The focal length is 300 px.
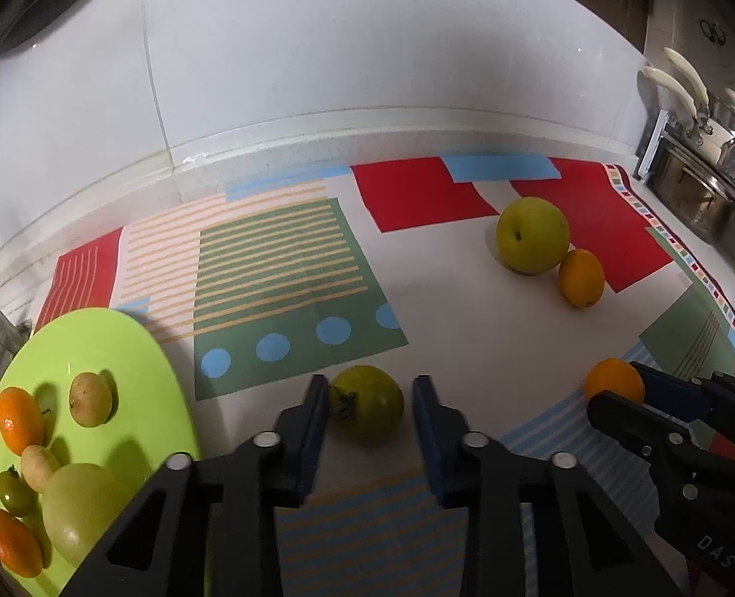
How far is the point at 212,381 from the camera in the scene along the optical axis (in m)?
0.130

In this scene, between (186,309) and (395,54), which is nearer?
(186,309)

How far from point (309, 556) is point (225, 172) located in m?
0.260

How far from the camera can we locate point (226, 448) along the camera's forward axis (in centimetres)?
10.9

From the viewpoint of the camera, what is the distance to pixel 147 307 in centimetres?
15.8

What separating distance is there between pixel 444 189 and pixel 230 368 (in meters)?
0.211

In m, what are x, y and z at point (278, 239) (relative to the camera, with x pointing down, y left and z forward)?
(-0.040, 0.060, 0.195)

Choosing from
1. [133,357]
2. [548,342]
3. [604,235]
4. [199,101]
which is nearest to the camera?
[133,357]

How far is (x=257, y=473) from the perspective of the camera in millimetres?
63

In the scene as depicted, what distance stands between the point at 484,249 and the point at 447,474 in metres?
0.162

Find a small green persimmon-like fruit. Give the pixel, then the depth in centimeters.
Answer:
(367, 407), 10.2 centimeters

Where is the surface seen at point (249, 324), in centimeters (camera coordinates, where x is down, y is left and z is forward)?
(1.4, 6.3, 15.2)

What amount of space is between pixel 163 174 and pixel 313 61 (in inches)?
6.04

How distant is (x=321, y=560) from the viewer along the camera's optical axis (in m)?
0.081

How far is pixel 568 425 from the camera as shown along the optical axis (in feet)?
0.374

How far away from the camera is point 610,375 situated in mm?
104

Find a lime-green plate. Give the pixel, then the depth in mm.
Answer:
[128,360], 115 mm

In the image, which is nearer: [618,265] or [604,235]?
[618,265]

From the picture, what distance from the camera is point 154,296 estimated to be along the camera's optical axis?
0.164 m
